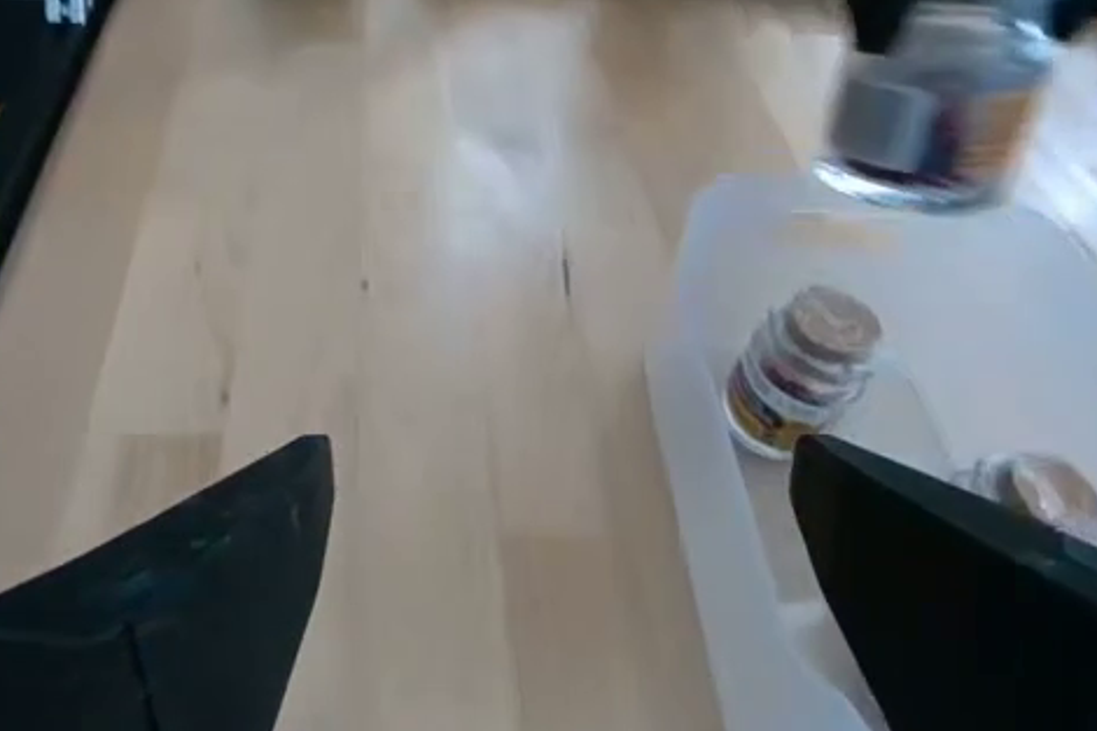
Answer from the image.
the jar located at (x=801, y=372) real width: 4cm
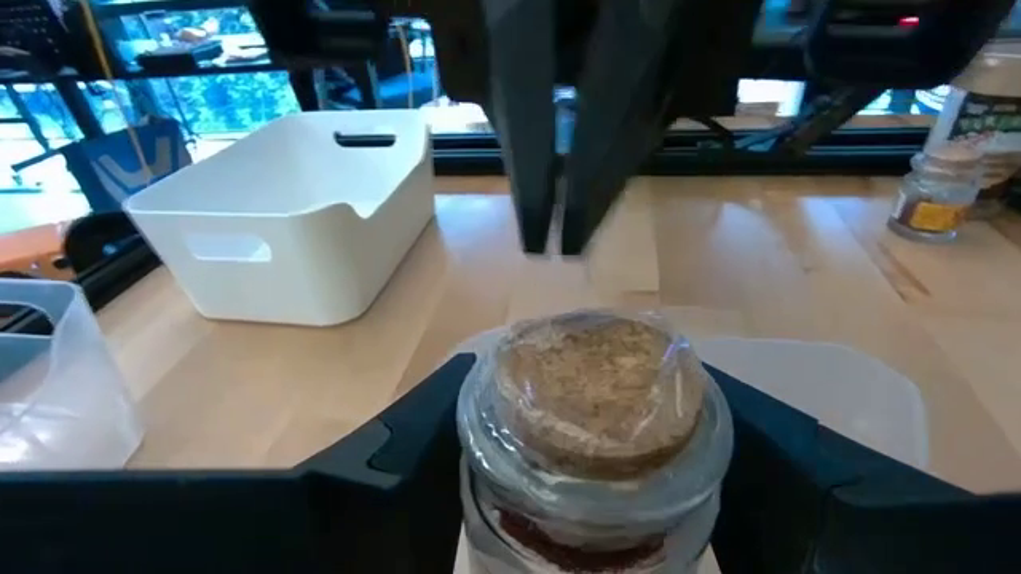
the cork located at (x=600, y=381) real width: 3cm
